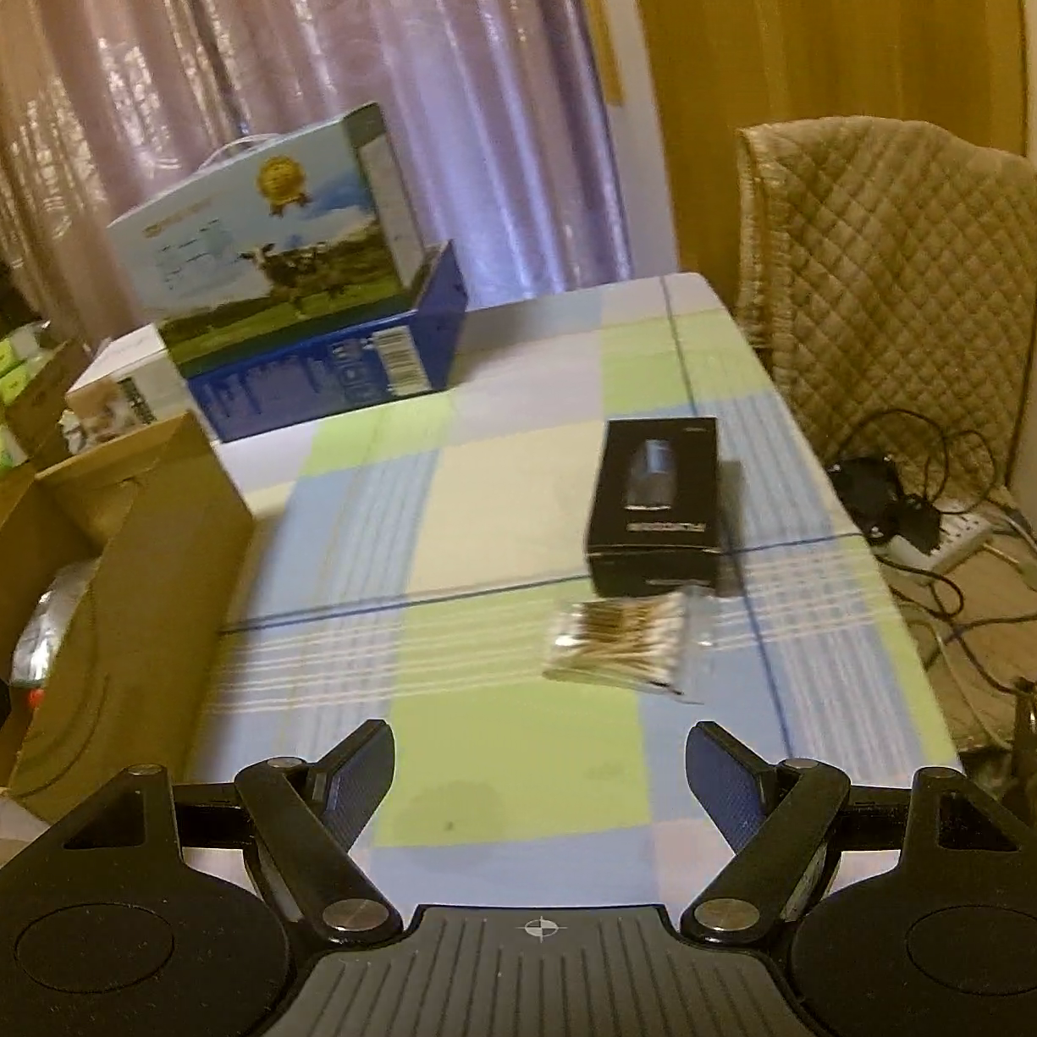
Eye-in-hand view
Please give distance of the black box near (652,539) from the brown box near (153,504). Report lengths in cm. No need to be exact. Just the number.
34
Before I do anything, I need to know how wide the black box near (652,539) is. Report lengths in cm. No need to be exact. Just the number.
8
